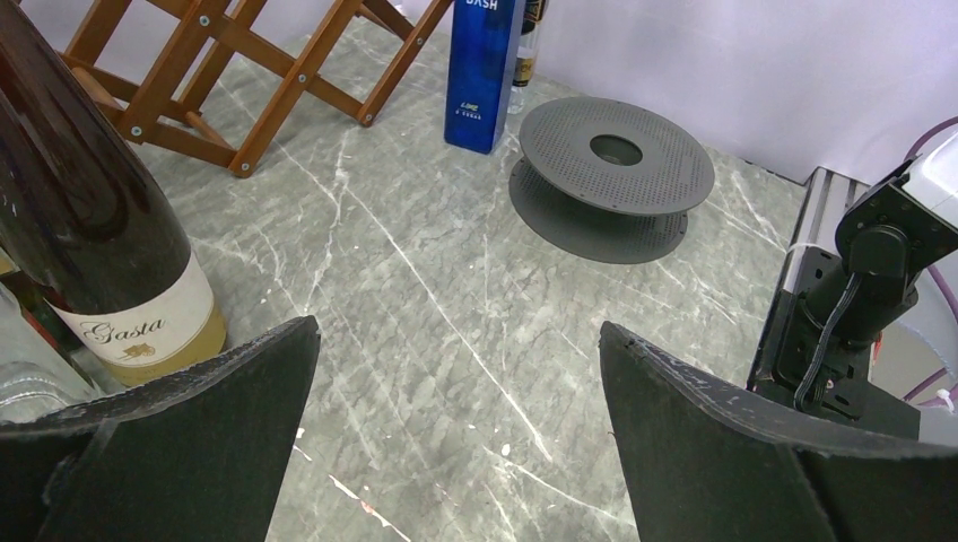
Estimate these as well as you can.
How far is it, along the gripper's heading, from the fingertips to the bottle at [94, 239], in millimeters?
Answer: 77
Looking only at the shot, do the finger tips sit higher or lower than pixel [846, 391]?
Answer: Higher.
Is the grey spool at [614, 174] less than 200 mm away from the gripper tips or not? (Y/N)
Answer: N.
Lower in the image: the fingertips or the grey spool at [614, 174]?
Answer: The fingertips.
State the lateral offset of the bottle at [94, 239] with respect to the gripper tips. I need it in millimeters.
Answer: 179 to the left
